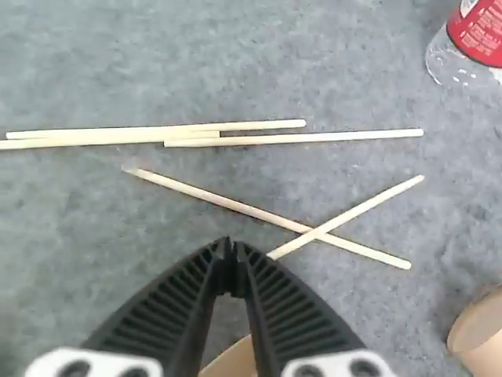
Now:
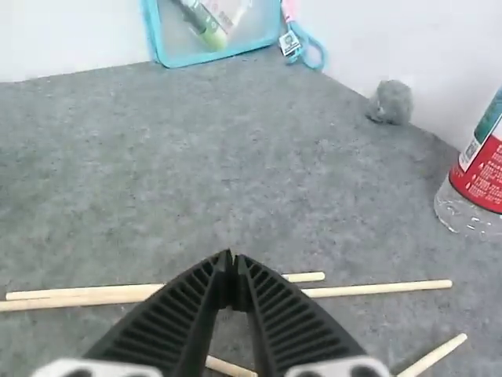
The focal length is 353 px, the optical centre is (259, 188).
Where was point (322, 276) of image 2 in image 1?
[303, 124]
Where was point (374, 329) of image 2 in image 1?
[344, 170]
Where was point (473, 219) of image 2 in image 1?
[460, 71]
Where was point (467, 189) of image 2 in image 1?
[460, 38]
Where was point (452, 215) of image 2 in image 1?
[441, 66]
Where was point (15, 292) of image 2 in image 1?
[14, 132]
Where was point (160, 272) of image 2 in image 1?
[148, 116]
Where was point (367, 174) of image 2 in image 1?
[363, 18]
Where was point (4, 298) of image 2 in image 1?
[5, 137]
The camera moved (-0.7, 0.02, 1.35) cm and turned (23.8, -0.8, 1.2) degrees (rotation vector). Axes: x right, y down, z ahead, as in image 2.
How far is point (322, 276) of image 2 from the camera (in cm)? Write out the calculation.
Same point in image 1: (303, 124)
Lens distortion: small
Without the rotation = (303, 124) rotated by (-23.8, 0.8, -1.2) degrees = (309, 272)
Parallax in x = 309 - 322 = -13 px
Pixels from centre = 309 - 259 = 50 px
Depth = (focal length * move right - pixels from centre * move ahead) / parallax = (353 * (-0.7) - 50 * 1.35) / (-13) = (-247.1 - 67.5) / (-13) = -314.6 / (-13) = 24.2 cm
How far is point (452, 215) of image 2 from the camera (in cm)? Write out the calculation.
Same point in image 1: (441, 66)
Lens distortion: small
Without the rotation = (441, 66) rotated by (-23.8, 0.8, -1.2) degrees = (436, 213)
Parallax in x = 436 - 452 = -16 px
Pixels from centre = 436 - 259 = 177 px
Depth = (focal length * move right - pixels from centre * move ahead) / parallax = (353 * (-0.7) - 177 * 1.35) / (-16) = (-247.1 - 238.95) / (-16) = -486.05 / (-16) = 30.4 cm
